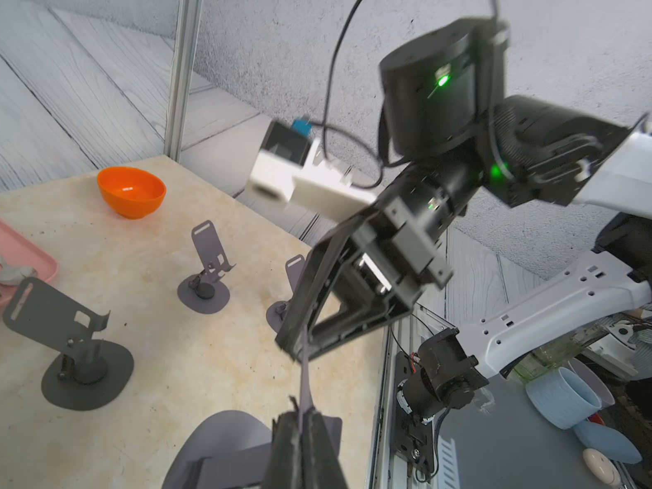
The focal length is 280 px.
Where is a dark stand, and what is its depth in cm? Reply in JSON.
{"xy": [87, 376], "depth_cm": 31.9}
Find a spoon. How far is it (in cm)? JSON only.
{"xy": [13, 274], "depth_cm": 35.4}
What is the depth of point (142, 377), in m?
0.346
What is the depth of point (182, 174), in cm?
72.2
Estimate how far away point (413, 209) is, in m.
0.188
